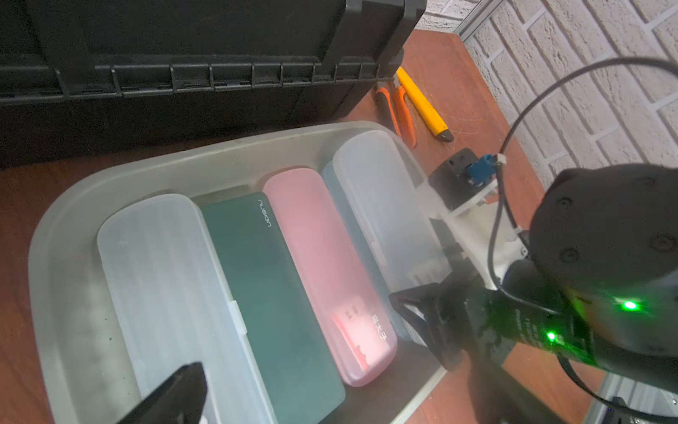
In camera coordinates, the point at 93,191 has a depth of 19.3 cm.
In camera coordinates, the boxed green case at pixel 274,313 has a depth of 25.5 cm.
In camera coordinates, the point at 151,262 has a depth of 22.6 cm.
In camera coordinates, the boxed pink case at pixel 326,273 has a depth of 30.4 cm.
In camera coordinates, the point at 656,42 has a depth of 48.7 cm.
In camera coordinates, the point at 361,246 has a depth of 33.6 cm.
